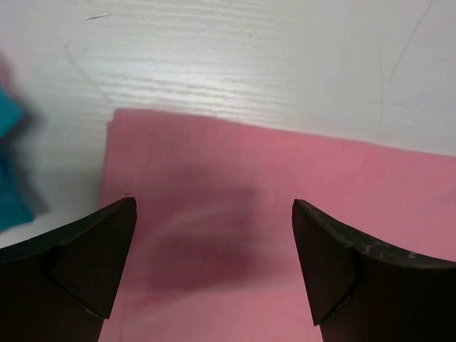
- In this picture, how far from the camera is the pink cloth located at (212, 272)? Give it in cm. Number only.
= 19.9
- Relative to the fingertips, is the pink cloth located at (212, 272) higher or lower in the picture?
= lower
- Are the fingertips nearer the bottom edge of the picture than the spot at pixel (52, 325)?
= no
